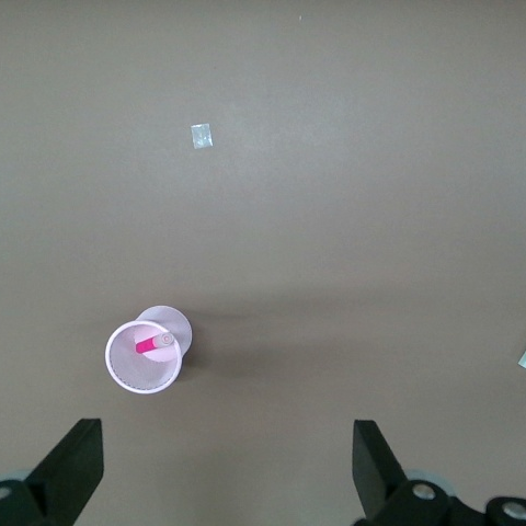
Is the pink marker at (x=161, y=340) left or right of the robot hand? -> left
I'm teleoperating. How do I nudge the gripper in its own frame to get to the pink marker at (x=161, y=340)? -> left by 0.099 m; down by 0.048 m; forward by 0.317 m
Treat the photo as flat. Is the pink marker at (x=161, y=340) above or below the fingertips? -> above
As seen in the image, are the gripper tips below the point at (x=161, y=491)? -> no
